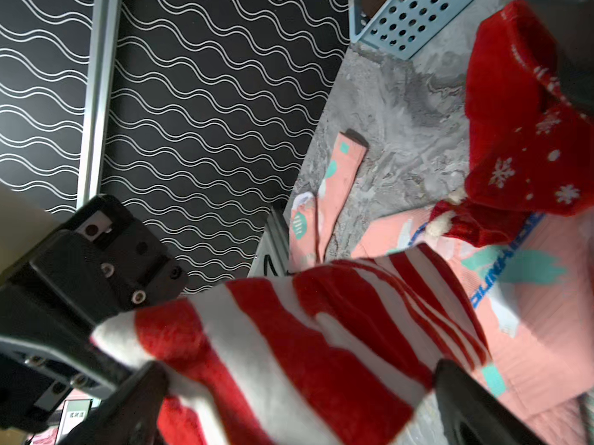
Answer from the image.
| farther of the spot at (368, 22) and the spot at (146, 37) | spot at (146, 37) |
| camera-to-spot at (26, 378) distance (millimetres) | 144 |
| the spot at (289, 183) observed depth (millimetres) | 747 |
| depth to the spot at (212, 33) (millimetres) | 528 |
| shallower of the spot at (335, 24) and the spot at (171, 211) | spot at (335, 24) |
